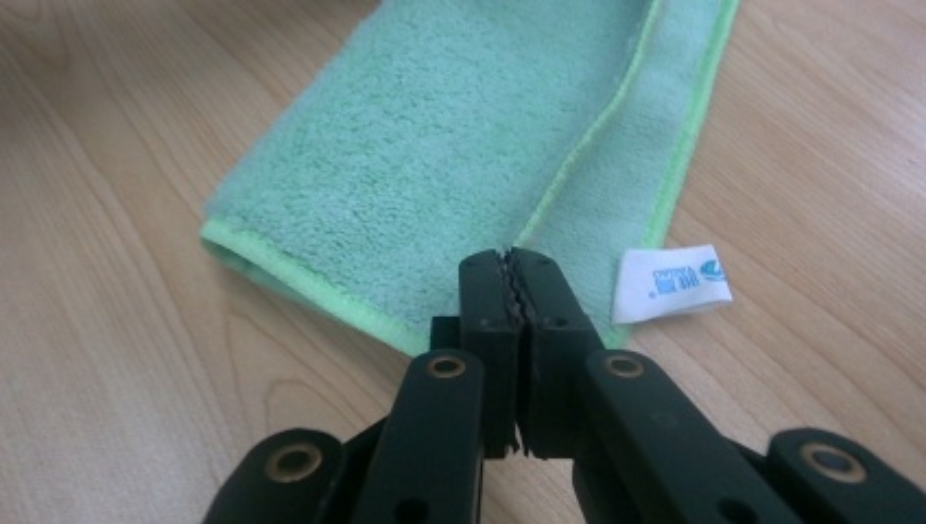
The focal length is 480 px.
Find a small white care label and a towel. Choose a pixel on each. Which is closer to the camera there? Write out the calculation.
Small white care label: pixel (669, 278), depth ≈ 14.6 cm
Towel: pixel (490, 127), depth ≈ 16.9 cm
Compare the depths: 14.6 < 16.9
Answer: small white care label
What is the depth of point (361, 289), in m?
0.146
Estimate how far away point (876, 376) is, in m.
0.132
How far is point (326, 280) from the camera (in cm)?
14.7
